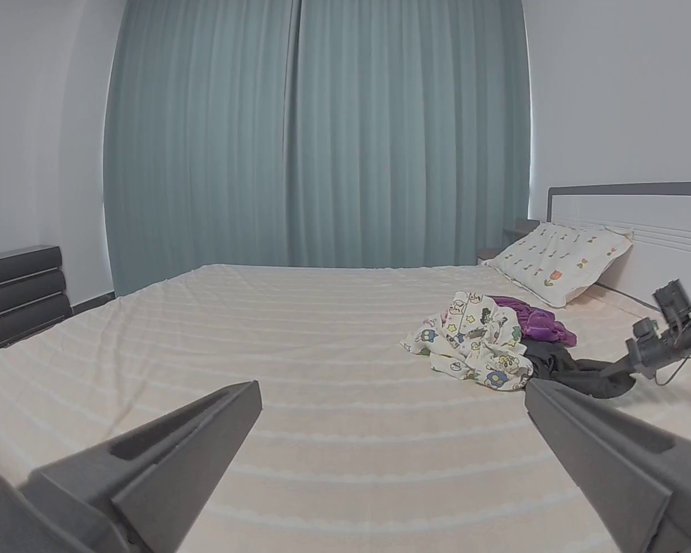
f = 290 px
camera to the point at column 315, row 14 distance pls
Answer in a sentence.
The camera is separated from the point at column 315, row 14 by 1.54 m.
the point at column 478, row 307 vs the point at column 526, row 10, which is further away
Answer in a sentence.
Given the point at column 478, row 307 and the point at column 526, row 10, the farther one from the lens is the point at column 526, row 10.
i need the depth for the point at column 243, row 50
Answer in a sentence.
The point at column 243, row 50 has a depth from the camera of 1.67 m.
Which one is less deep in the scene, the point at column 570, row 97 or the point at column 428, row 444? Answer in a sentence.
Comparing the point at column 570, row 97 and the point at column 428, row 444, the smaller distance from the camera belongs to the point at column 428, row 444.
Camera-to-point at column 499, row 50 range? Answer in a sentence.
The camera's distance to the point at column 499, row 50 comes out to 1.42 m.
